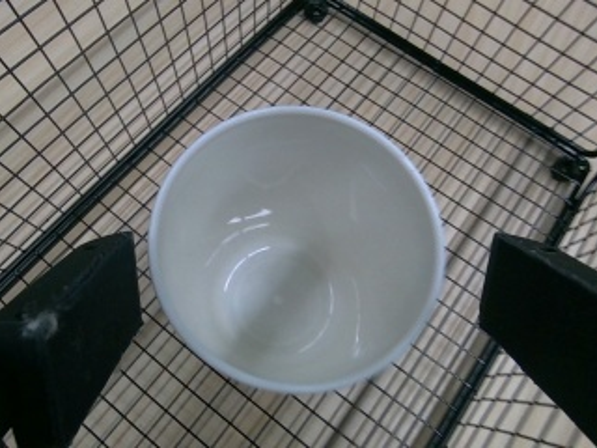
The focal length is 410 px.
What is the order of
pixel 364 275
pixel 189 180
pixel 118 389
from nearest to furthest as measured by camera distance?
pixel 189 180 → pixel 364 275 → pixel 118 389

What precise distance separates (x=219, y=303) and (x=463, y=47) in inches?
8.94

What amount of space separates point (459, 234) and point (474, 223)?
11 millimetres

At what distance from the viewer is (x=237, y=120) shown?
0.107 metres

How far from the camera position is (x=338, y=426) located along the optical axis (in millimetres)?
187

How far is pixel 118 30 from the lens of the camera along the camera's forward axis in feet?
0.814

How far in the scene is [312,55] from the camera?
257 millimetres

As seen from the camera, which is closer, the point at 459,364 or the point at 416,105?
the point at 459,364

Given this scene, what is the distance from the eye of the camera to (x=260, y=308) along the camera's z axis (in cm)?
19.8

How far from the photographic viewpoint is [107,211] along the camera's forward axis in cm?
20.7

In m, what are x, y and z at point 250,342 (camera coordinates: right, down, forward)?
(-0.023, 0.056, 0.192)

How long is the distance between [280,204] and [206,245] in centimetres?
3.5

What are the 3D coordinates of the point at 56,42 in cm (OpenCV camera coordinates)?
(-15.0, -11.3, 24.0)

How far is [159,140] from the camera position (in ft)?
0.736

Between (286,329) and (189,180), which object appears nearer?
(189,180)

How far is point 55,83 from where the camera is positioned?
231 millimetres

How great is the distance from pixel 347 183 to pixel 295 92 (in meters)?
0.132

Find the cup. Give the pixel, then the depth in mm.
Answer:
[295,245], 202 mm
